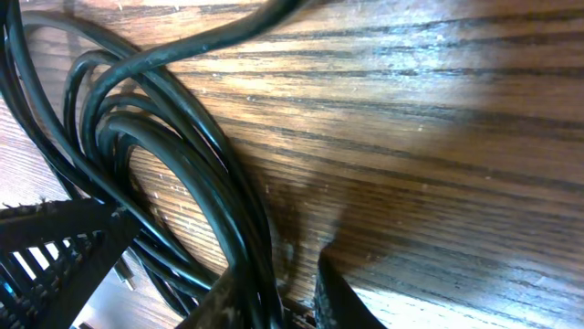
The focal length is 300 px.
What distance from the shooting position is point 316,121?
0.072m

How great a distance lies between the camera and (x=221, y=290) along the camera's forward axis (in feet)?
0.225

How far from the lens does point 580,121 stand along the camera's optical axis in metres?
0.048

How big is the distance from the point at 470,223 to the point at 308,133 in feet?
0.137

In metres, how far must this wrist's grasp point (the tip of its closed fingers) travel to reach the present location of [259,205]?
0.023

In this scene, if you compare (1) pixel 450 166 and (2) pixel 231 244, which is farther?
(2) pixel 231 244

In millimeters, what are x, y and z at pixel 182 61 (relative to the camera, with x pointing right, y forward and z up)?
(-31, 85, 29)

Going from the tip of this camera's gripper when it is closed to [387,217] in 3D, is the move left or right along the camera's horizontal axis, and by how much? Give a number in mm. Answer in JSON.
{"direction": "right", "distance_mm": 25}

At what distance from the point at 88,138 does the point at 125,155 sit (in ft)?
0.052

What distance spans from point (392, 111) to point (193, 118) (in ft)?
0.192

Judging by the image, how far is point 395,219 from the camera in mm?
74

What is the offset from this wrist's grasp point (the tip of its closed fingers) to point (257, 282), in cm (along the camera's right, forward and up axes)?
(-1.0, 0.0, -0.4)

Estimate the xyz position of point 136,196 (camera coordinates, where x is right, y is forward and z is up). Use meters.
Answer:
(-0.073, 0.140, -0.016)

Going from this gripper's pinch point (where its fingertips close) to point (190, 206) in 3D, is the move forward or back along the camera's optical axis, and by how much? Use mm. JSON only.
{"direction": "forward", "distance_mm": 25}

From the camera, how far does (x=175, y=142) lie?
0.309 ft

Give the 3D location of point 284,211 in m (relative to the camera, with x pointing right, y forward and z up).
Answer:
(-0.002, 0.093, -0.015)

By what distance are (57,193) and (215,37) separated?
0.192m

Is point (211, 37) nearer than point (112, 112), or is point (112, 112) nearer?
point (211, 37)

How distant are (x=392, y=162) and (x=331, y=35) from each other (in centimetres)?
3.1

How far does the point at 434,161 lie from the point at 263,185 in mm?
50

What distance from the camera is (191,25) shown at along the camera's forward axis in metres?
0.078

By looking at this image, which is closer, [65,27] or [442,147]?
[442,147]

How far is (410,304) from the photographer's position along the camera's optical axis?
8.5 centimetres

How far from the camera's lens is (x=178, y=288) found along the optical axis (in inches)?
5.81

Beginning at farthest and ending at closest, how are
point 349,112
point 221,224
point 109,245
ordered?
point 109,245 → point 221,224 → point 349,112

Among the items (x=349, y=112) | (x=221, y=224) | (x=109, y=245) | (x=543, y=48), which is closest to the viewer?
(x=543, y=48)

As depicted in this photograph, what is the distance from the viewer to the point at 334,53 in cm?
6.3
